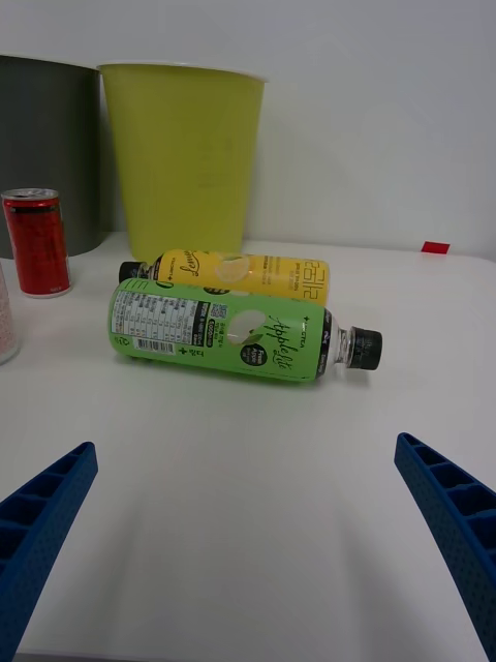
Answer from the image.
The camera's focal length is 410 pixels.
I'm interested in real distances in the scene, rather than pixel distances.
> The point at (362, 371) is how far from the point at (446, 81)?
About 49.0 centimetres
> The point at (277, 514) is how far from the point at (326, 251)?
About 50.4 centimetres
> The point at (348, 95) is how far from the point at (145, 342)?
About 50.0 centimetres
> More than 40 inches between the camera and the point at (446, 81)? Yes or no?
No
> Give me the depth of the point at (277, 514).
About 21.3 centimetres
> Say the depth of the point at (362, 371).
About 34.2 centimetres
